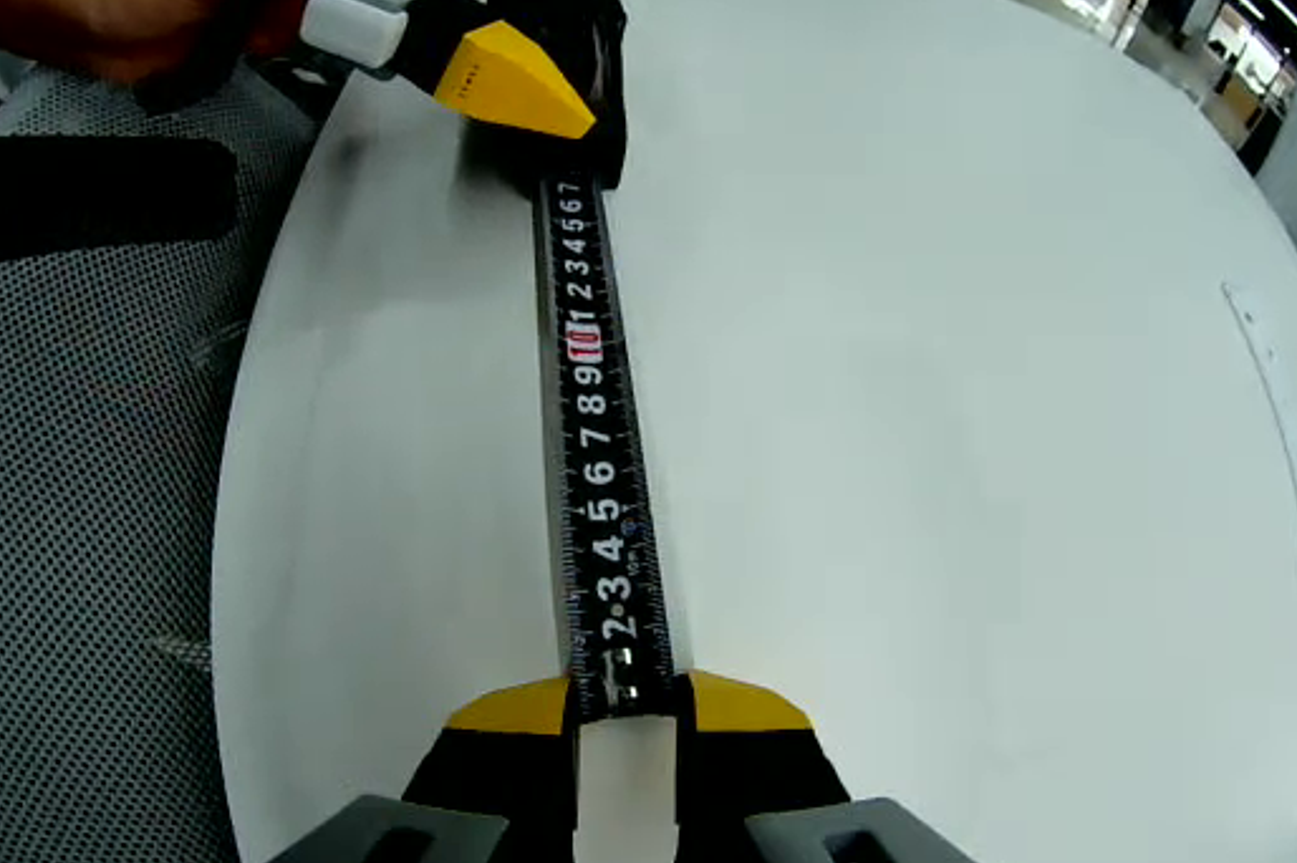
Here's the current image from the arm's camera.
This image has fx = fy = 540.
Query: I'm about to grab the black tape measure at x=619, y=654. How wide is it (meters)? Round it.
Result: 0.02m.
